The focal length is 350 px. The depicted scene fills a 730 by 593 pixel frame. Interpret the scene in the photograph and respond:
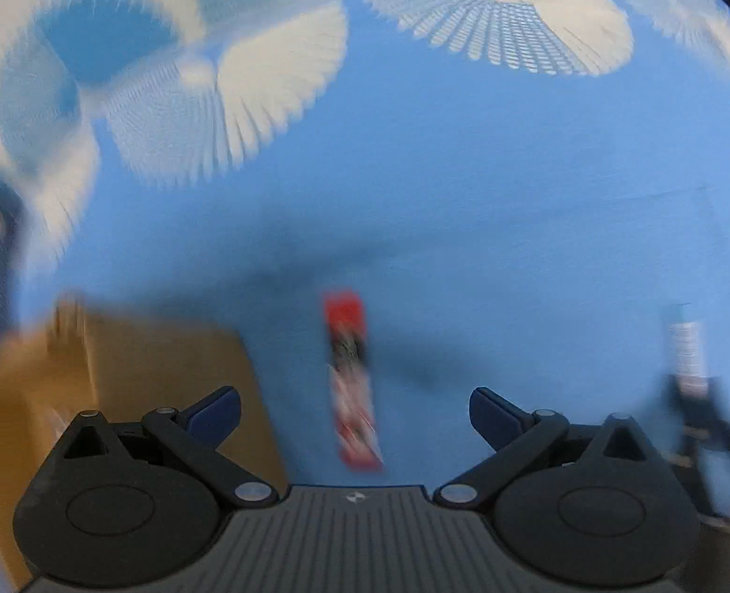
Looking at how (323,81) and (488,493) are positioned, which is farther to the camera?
(323,81)

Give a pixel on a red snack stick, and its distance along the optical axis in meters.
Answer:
(352, 380), 0.198 meters

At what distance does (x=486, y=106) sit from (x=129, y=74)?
339mm

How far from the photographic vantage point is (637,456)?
0.064 meters

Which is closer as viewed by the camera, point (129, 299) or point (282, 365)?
point (282, 365)

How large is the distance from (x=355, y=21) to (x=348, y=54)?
45mm

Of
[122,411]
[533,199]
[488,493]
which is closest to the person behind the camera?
[488,493]

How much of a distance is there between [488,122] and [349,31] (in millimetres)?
151

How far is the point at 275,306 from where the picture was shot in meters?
0.217

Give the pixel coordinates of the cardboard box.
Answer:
[133, 367]

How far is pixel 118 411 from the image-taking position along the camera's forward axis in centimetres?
10.5

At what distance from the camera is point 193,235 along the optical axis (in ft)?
0.787

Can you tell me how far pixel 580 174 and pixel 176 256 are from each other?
298mm

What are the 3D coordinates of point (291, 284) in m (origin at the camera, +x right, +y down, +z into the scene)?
(-0.046, -0.007, 0.216)

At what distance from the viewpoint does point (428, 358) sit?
19.3 centimetres

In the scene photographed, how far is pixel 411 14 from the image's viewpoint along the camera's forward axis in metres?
0.232

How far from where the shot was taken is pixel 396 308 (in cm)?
20.1

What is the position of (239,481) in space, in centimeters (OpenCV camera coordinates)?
(-2.5, 3.7, 6.1)

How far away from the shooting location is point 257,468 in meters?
0.173
